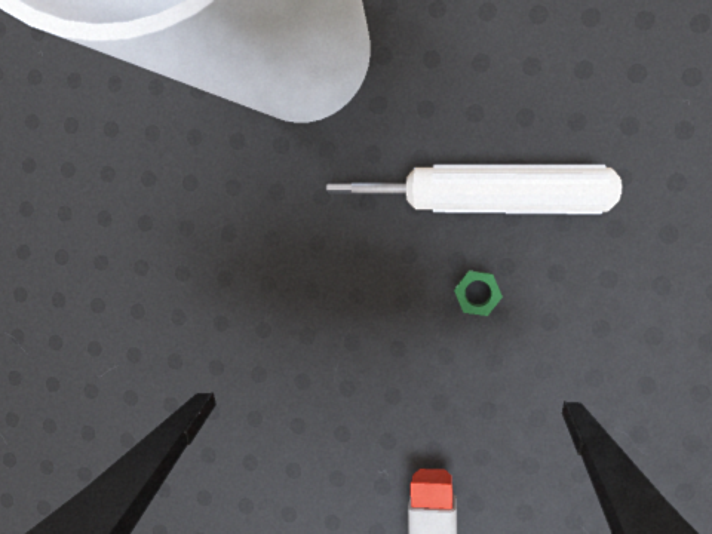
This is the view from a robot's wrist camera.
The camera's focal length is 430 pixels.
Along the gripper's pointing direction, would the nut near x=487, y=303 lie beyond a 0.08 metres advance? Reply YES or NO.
NO.
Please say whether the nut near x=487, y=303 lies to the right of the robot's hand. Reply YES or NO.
YES.
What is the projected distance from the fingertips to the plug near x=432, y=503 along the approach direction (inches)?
Approx. 0.9 inches.
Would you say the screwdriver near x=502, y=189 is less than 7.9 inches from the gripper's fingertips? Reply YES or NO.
YES.
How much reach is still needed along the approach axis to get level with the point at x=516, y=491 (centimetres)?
Approx. 3.1 centimetres.
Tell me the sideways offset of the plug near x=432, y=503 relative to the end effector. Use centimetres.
Right 1.4 centimetres.
